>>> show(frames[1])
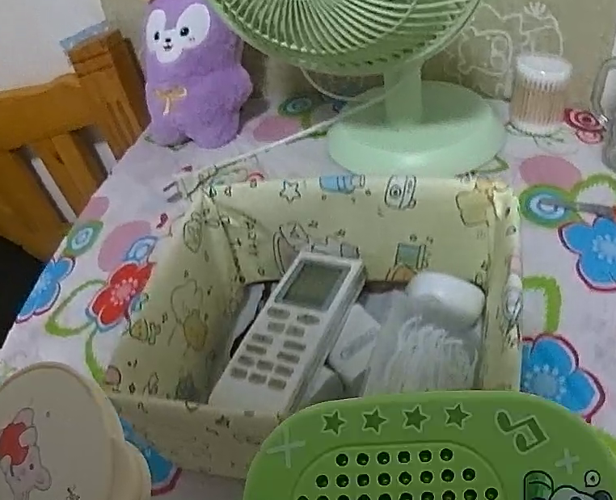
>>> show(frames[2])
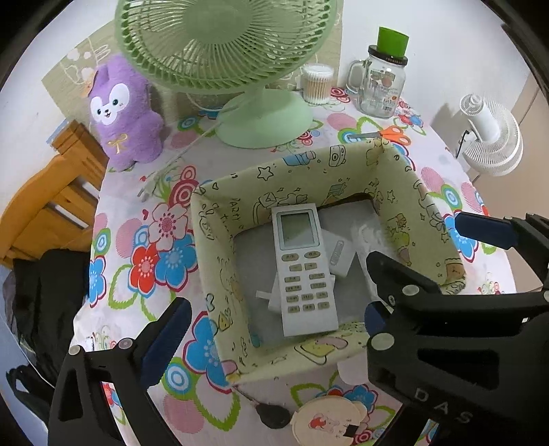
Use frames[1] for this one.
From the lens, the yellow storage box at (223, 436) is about 21.2 centimeters away.
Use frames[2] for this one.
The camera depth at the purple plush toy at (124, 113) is 22.5 centimeters.
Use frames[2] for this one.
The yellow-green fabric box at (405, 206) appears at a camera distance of 17.5 centimeters.
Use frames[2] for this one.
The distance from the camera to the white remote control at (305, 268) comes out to 17.3 centimeters.
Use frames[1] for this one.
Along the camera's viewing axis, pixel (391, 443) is 10.4 centimeters out.
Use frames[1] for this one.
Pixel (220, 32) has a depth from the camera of 48.8 centimeters.
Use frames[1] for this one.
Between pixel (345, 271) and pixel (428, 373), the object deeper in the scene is pixel (345, 271).
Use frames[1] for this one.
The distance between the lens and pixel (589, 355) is 28.0 centimeters.
